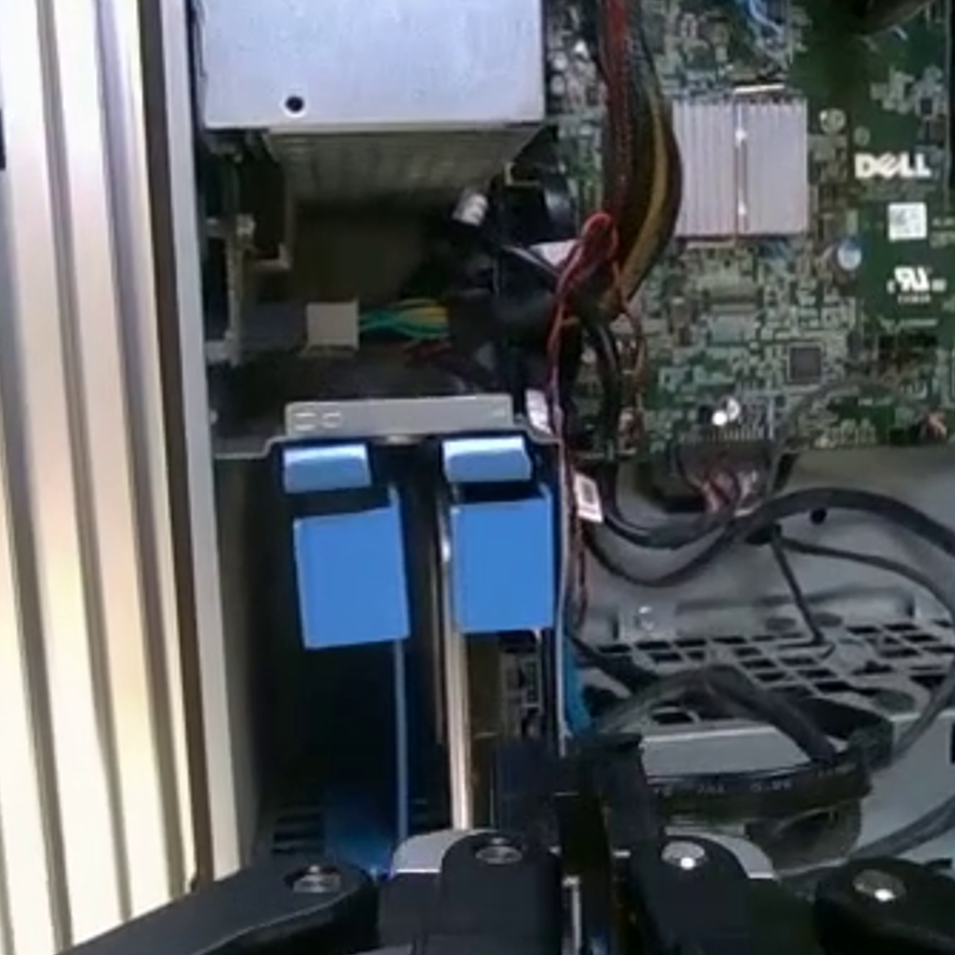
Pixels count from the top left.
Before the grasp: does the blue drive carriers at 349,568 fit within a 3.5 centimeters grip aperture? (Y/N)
Y

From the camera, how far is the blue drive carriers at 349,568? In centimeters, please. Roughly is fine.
around 22 centimeters

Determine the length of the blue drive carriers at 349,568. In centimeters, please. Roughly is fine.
around 4 centimeters

